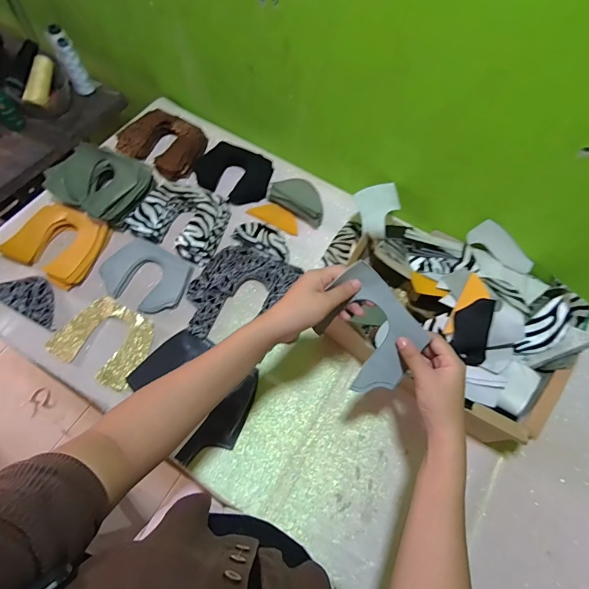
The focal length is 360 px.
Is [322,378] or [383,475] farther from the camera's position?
[322,378]

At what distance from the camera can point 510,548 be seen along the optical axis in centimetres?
51.2

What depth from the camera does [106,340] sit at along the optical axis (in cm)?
61.3

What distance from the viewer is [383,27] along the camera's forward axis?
1.676 ft

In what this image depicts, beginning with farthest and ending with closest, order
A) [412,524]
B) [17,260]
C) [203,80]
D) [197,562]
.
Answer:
[203,80]
[17,260]
[412,524]
[197,562]

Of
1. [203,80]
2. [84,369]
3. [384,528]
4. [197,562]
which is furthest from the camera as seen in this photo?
[203,80]

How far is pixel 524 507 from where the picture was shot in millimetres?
531

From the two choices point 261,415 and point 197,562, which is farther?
point 261,415

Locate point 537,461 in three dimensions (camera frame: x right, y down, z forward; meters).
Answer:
(0.368, 0.254, 0.552)

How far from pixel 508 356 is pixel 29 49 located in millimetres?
1104

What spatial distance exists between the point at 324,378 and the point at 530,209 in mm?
443

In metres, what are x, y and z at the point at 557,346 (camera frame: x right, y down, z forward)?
(0.381, 0.075, 0.527)

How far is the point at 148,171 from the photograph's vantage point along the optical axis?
71.4 cm

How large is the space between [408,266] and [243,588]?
19.55 inches

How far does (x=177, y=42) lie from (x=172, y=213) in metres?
0.335

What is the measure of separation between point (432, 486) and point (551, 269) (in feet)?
1.595

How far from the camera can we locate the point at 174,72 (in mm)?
782

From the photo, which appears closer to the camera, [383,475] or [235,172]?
[383,475]

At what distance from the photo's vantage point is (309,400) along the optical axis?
58.7cm

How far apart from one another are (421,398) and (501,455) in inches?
11.10

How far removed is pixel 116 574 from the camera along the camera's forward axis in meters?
0.222

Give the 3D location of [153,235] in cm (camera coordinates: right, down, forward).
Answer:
(-26.1, -10.9, 67.2)

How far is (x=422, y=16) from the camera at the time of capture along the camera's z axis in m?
0.482
